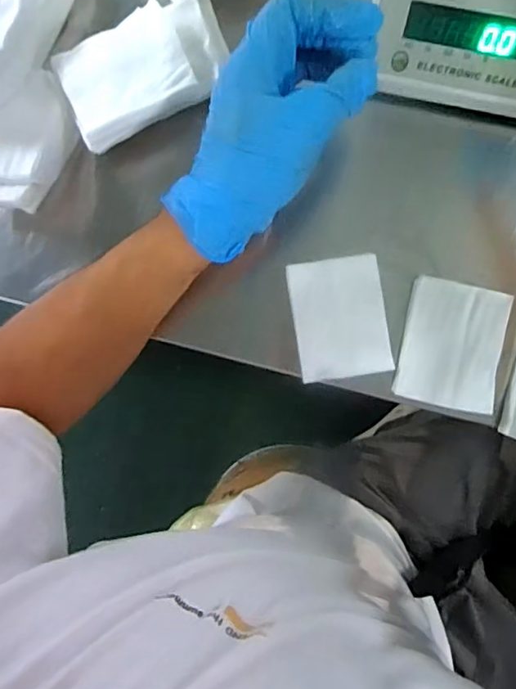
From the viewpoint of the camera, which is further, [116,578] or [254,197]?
[254,197]

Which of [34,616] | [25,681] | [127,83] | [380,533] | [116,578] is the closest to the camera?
[25,681]

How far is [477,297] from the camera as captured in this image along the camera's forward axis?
0.397 m

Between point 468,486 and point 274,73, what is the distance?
544mm

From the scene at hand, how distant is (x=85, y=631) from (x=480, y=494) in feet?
1.844

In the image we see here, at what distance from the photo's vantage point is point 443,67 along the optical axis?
0.383m

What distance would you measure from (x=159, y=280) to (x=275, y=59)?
0.495ft

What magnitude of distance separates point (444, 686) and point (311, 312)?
9.48 inches

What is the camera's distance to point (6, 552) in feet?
0.883

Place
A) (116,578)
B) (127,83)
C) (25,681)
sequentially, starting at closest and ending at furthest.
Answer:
(25,681)
(116,578)
(127,83)

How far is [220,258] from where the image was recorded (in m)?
0.339

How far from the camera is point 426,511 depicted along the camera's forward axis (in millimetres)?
633

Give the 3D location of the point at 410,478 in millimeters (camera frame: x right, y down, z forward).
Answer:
(183, 159, 652)

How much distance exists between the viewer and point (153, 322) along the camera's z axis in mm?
390

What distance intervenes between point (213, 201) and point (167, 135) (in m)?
0.151

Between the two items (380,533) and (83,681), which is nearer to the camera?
(83,681)

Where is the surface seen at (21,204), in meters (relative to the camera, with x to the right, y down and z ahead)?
(-0.169, -0.100, 0.383)

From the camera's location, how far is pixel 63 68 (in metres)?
0.375

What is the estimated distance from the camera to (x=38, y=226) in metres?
0.451

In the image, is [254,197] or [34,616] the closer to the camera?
[34,616]

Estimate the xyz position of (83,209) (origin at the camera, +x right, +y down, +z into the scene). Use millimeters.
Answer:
(-155, -120, 476)

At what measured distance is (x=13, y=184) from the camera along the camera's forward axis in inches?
14.74

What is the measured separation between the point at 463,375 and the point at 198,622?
0.826 feet
